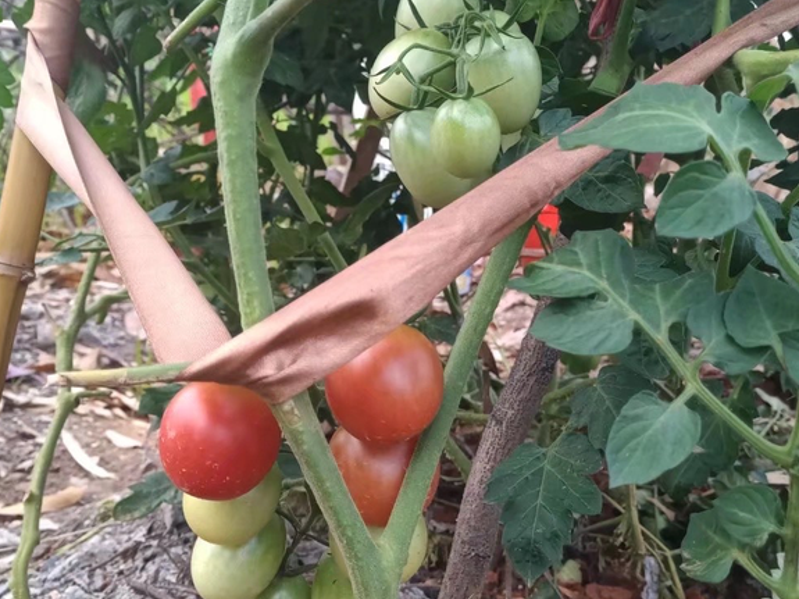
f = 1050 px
Prompt: Let's figure out how wide the red ripe tomato at (218, 439) is. Answer in centimeters.
Response: That'd be about 5.0 centimetres.

Prompt: how long the green unripe tomato at (506, 74) in real life
Answer in centimeters.
Response: 5.3 centimetres, roughly.

Prompt: Give me the depth of the red ripe tomato at (218, 439). Answer in centimeters.
Response: Roughly 42.8 centimetres.

